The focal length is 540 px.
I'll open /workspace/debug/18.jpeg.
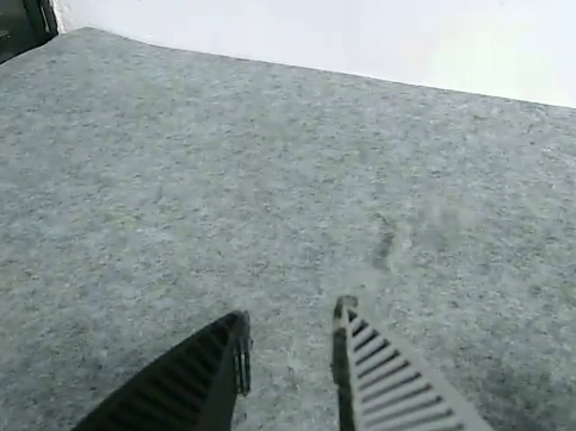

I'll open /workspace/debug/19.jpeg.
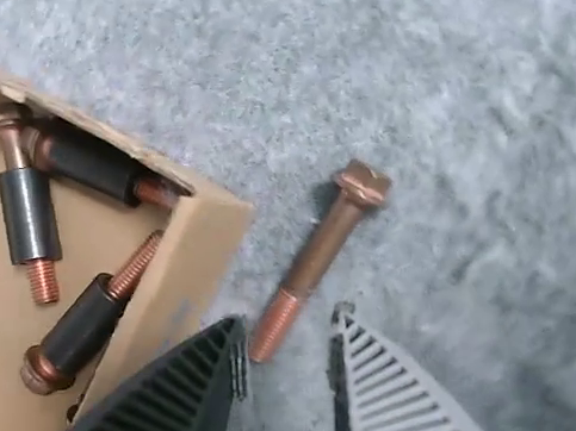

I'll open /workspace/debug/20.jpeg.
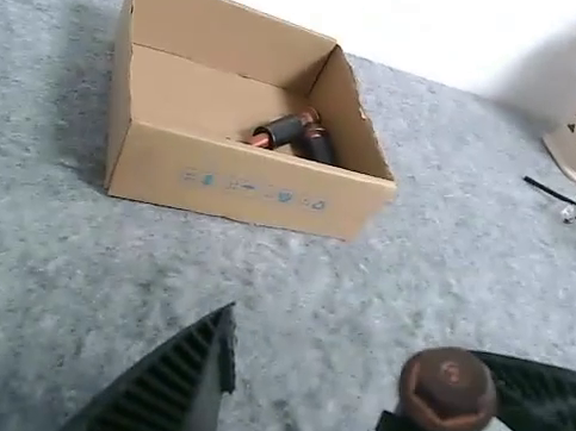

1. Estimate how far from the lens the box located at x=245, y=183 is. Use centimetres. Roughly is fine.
28
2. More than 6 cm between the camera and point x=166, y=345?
Yes.
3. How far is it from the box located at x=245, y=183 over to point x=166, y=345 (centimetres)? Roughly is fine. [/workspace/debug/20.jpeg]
17
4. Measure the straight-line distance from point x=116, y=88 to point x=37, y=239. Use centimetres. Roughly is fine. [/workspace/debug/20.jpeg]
11
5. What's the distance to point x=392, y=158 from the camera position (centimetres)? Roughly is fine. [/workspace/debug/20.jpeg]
43
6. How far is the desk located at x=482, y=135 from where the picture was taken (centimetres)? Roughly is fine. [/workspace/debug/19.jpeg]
17
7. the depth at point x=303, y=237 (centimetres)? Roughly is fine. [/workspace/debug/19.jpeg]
18
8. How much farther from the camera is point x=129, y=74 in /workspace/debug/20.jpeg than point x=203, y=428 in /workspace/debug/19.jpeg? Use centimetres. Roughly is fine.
18
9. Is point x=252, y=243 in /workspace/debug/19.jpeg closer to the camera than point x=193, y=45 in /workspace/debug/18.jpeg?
Yes.
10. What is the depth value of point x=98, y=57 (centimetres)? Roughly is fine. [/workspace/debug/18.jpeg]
49
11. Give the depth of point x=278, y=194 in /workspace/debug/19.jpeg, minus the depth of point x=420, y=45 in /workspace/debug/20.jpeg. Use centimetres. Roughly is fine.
-35
